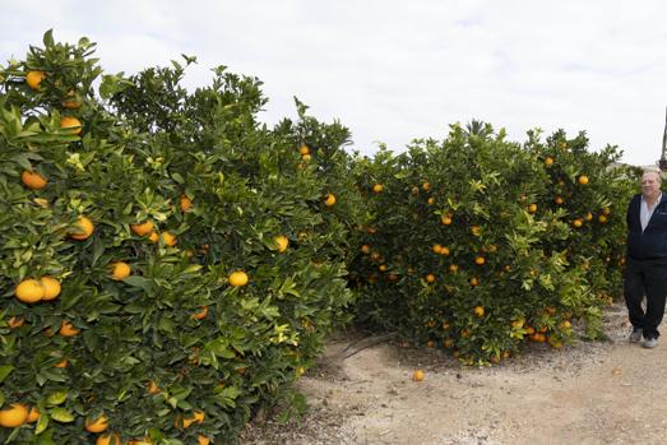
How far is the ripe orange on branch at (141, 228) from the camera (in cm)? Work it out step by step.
Endpoints: (132, 232), (154, 224)
Real span ≈ 9.8 cm
Span in the image = √((154 - 132)² + (232 - 224)²) = 23 px
Focal length ≈ 620 px
Distance = focal length × real span / span in the image = 620 × 9.8 / 23 = 264.2 cm
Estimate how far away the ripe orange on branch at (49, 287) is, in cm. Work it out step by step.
Endpoints: (50, 276), (50, 300)
Real span ≈ 8.5 cm
Span in the image = 300 - 276 = 24 px
Distance = focal length × real span / span in the image = 620 × 8.5 / 24 = 219.6 cm
